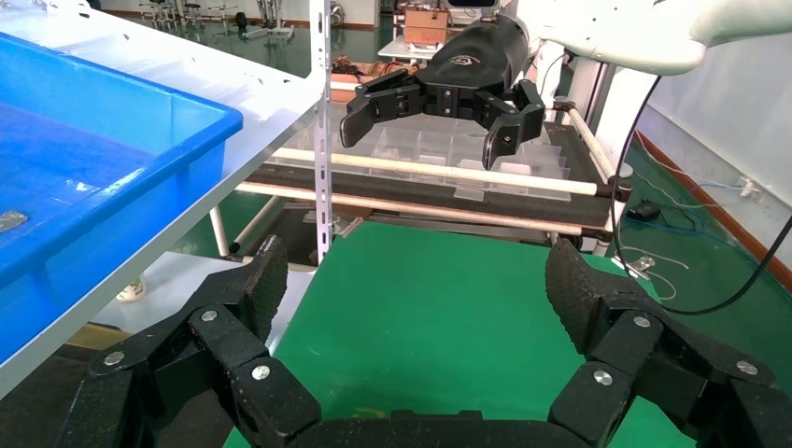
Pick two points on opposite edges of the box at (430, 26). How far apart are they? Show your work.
True size ≈ 35.0 cm
Edges: (405, 26), (446, 27)
Size in pixels = sqrt((446 - 405)^2 + (27 - 26)^2) = 41 px
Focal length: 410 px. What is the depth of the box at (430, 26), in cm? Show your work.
Depth = focal length * true size / size in pixels = 410 * 35.0 / 41 = 350.0 cm
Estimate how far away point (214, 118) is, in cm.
36.5
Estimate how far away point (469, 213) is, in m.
0.990
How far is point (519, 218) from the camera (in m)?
0.975
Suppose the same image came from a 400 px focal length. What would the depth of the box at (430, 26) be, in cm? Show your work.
Depth = focal length * true size / size in pixels = 400 * 35.0 / 41 = 341.5 cm
